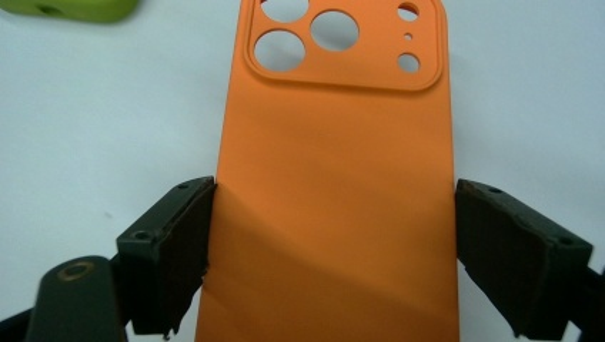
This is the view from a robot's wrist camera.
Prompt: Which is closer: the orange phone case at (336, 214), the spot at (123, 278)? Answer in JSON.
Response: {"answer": "spot at (123, 278)"}

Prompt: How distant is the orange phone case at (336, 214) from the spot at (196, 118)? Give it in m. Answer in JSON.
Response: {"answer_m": 0.092}

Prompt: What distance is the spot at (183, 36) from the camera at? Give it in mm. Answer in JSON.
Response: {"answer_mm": 157}

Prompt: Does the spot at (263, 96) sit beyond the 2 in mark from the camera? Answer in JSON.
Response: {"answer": true}

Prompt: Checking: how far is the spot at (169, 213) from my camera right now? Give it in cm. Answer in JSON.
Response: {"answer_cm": 6.9}

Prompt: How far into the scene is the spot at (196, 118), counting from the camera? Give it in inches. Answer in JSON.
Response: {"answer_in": 5.7}

